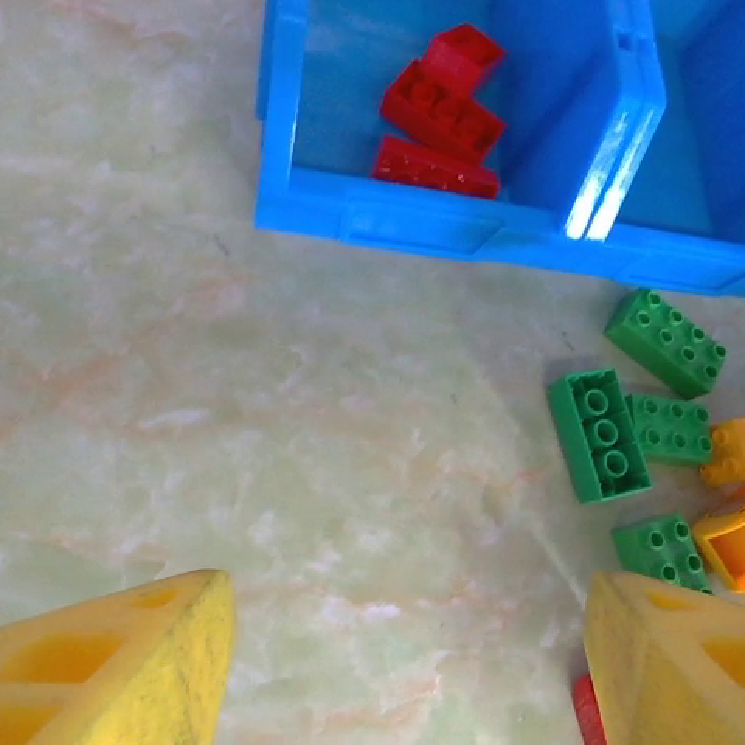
> If the picture were rotated 90 degrees clockwise, would the red lego at pixel <410, 163> appear below or above the square green lego at pixel <590, 412>?
above
> If the square green lego at pixel <590, 412> were moved to the opposite side of the gripper, would it then be to the left of the gripper from the camera's view?
yes
